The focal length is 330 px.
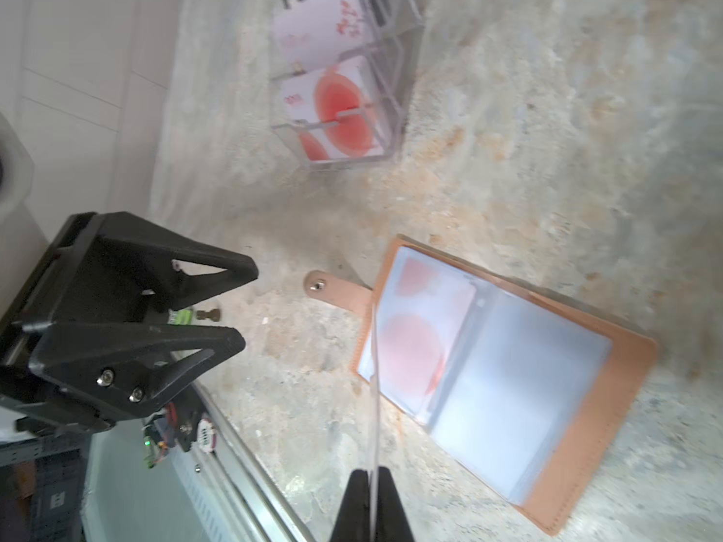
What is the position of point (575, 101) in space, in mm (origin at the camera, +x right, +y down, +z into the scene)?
(113, -83, 179)

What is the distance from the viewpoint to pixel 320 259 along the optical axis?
29.4 cm

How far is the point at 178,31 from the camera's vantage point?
55.0 cm

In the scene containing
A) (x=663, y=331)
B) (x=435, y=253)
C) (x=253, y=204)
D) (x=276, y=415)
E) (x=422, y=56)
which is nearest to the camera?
(x=663, y=331)

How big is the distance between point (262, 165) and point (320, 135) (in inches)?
5.01

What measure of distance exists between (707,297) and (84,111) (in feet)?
2.63

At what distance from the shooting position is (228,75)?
432mm

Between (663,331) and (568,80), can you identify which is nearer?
(663,331)

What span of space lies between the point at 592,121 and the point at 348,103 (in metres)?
0.15

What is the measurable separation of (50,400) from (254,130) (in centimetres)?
30.5

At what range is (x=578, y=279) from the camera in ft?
0.55

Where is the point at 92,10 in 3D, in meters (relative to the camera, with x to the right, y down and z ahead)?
(-0.426, -0.384, 0.558)

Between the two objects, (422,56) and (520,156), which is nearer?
(520,156)

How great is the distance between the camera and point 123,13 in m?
0.58

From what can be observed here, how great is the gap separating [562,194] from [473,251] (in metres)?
0.05

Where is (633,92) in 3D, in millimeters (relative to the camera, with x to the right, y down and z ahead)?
(132, -80, 164)

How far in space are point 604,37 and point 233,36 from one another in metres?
0.41

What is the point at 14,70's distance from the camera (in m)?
0.52

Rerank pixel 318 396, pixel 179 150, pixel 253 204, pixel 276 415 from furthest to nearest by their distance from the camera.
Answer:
pixel 179 150 > pixel 253 204 > pixel 276 415 > pixel 318 396

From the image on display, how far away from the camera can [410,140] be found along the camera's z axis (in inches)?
9.64

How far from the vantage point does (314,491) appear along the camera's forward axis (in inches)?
10.74

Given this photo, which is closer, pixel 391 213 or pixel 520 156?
pixel 520 156

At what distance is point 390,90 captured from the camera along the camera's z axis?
0.787ft
